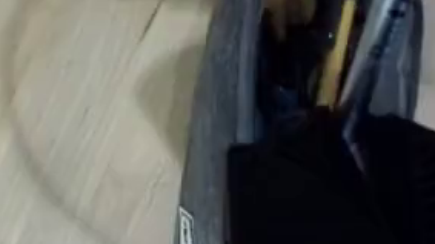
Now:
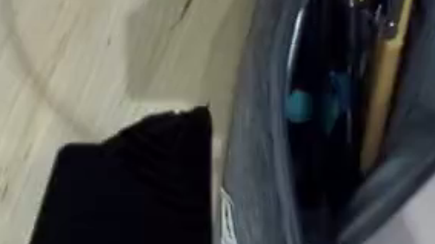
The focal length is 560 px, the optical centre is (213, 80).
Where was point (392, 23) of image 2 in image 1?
[338, 35]
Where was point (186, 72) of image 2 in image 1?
[146, 94]
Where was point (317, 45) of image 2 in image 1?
[269, 60]
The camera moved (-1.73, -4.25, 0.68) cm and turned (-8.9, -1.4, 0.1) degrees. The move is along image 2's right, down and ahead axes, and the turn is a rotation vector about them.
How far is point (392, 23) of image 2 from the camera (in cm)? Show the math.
In image 1: (338, 35)
Lens distortion: small
Corrected for the turn = (338, 35) rotated by (8.9, 1.4, -0.1) degrees = (356, -55)
Parallax in y = -55 - 23 = -78 px
Pixels from centre = -55 - 80 = -135 px
Depth = (focal length * move down - pixels from centre * move ahead) / parallax = (560 * (-4.25) - (-135) * 0.68) / (-78) = (-2380 - (-91.8)) / (-78) = -2288.2 / (-78) = 29.3 cm
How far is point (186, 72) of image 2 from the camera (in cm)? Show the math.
In image 1: (146, 94)
Lens distortion: small
Corrected for the turn = (146, 94) rotated by (8.9, 1.4, -0.1) degrees = (159, 7)
Parallax in y = 7 - 72 = -65 px
Pixels from centre = 7 - 80 = -73 px
Depth = (focal length * move down - pixels from centre * move ahead) / parallax = (560 * (-4.25) - (-73) * 0.68) / (-65) = (-2380 - (-49.64)) / (-65) = -2330.36 / (-65) = 35.9 cm
